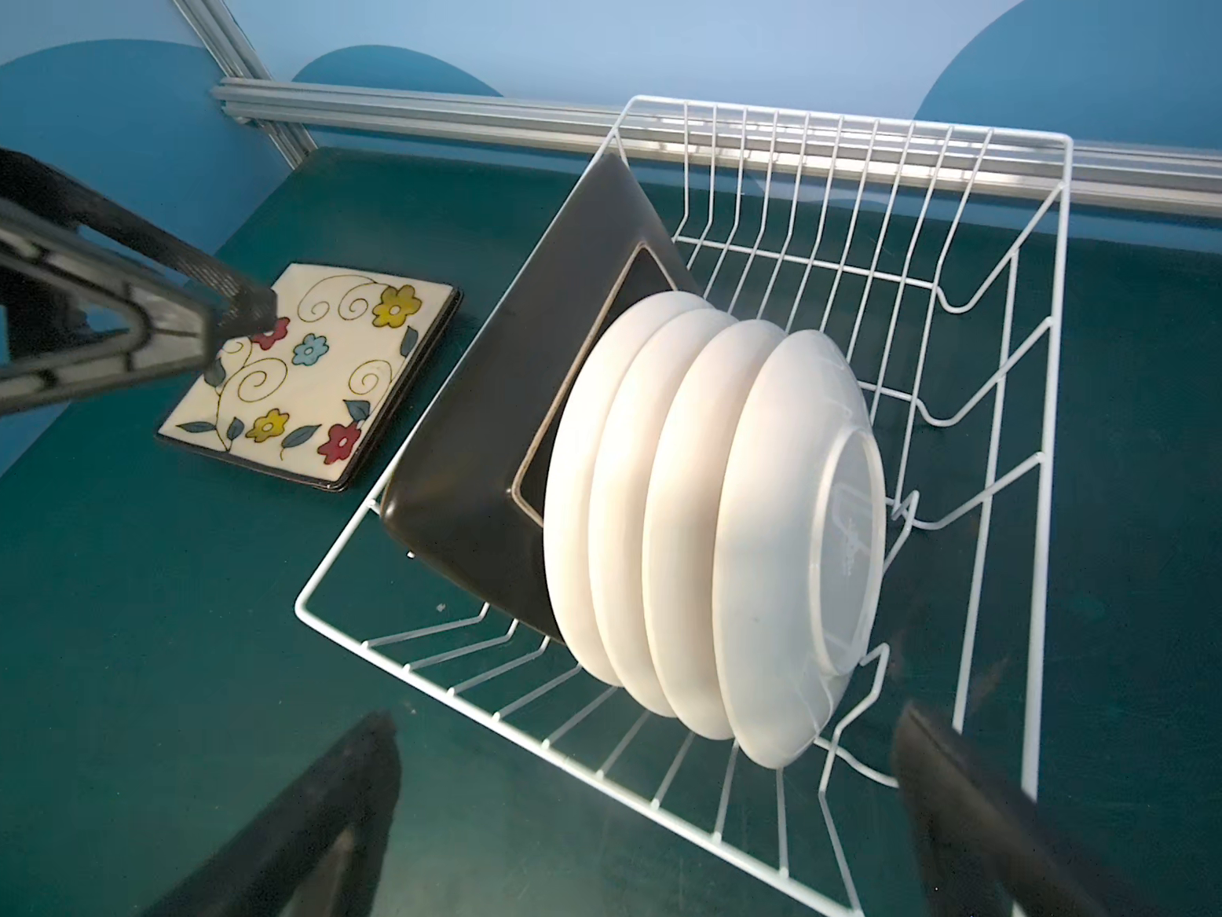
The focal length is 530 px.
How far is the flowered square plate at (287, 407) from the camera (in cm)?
49.0
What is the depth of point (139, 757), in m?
0.362
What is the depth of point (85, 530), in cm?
46.2
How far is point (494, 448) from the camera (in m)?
0.206
